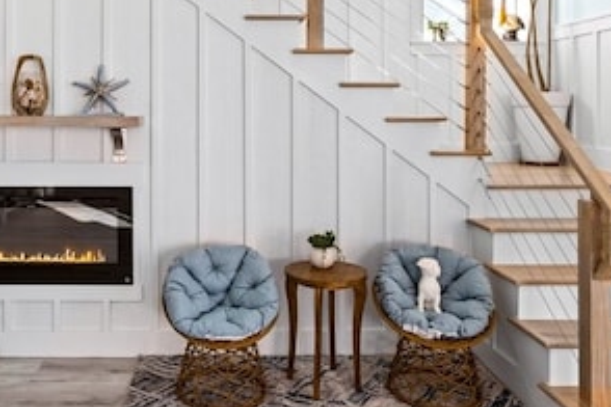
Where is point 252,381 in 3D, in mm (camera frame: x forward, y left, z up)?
(3513, 278, -860)

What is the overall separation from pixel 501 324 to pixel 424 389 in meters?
0.51

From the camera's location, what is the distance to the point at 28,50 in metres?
3.64

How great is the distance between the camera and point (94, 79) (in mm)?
3674

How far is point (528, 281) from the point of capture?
349cm

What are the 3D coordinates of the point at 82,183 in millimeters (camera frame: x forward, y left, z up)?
(3743, 1260, 108)

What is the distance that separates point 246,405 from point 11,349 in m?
1.45

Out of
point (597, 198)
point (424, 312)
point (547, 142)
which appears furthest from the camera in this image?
point (547, 142)

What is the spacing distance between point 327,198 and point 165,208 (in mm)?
912

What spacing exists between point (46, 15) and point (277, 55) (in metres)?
1.33

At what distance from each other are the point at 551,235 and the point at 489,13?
1.22 metres

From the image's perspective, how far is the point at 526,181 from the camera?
13.4 ft

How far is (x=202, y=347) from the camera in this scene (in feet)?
10.7

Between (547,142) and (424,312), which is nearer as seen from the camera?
(424,312)

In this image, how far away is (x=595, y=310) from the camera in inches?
115

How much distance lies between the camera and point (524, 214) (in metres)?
4.00

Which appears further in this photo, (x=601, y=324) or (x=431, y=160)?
(x=431, y=160)

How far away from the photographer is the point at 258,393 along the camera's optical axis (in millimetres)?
3405

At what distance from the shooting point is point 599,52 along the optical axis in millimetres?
4746

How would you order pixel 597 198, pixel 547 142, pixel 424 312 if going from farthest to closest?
1. pixel 547 142
2. pixel 424 312
3. pixel 597 198

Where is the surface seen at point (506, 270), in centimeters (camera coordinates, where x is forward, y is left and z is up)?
(365, -97, -31)

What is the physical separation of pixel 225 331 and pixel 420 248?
1146 mm

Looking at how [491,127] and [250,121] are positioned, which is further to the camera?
[491,127]
